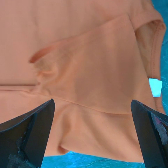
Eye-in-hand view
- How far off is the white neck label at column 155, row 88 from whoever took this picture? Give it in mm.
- Around 194 millimeters.
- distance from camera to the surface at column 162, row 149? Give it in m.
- Around 0.079 meters.
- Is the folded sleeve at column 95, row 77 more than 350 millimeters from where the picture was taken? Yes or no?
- No.
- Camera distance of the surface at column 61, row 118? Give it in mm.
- Around 222 millimeters.
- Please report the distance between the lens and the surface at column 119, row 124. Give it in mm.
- Around 206 millimeters.
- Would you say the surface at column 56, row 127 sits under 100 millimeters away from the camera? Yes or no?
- No.
